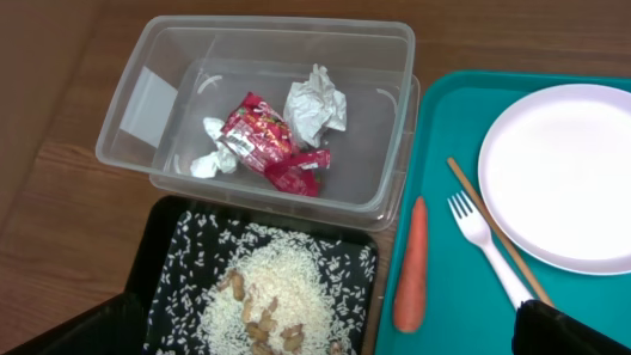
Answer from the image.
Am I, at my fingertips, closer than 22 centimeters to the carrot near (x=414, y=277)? no
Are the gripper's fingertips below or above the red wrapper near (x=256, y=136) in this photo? below
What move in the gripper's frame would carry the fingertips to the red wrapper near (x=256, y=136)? 8.2 centimeters left, then 7.5 centimeters down, then 33.2 centimeters forward
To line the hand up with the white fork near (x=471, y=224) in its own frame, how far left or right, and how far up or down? 13.8 centimeters right, then 13.7 centimeters down
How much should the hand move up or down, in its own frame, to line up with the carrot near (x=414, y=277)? 17.4 centimeters down
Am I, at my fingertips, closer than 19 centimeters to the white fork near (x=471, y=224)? no
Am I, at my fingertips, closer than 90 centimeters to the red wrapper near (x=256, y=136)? yes
